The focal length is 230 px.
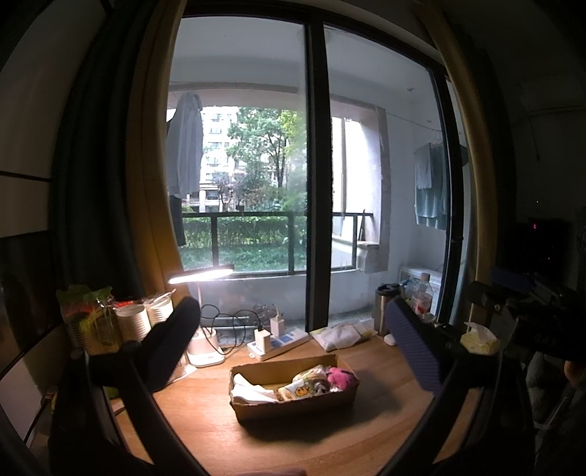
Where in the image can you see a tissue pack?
[480, 339]

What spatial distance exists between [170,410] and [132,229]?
437mm

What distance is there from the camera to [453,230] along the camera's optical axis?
0.980 meters

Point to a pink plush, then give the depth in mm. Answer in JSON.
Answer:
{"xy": [341, 377], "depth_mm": 374}

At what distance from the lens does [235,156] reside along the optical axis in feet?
2.424

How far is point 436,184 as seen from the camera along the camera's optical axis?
60.13 inches

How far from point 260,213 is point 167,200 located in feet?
1.130

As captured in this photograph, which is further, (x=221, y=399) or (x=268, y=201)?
(x=268, y=201)

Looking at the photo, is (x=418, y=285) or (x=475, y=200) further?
(x=475, y=200)

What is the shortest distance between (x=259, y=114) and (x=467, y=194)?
1.166 metres

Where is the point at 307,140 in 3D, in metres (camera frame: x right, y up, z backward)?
(0.060, 0.353, -0.769)

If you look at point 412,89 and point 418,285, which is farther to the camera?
point 412,89

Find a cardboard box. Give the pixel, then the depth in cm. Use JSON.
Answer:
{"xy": [293, 405], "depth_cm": 33.9}

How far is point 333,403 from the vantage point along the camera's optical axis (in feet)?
1.192

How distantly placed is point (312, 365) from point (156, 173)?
601 mm

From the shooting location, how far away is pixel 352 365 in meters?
0.521

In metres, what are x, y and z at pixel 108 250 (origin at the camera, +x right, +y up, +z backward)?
(-0.465, -0.036, -0.433)

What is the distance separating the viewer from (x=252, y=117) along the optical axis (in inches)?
29.14

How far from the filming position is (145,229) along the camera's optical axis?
0.469 meters

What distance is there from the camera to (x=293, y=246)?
2.677 feet
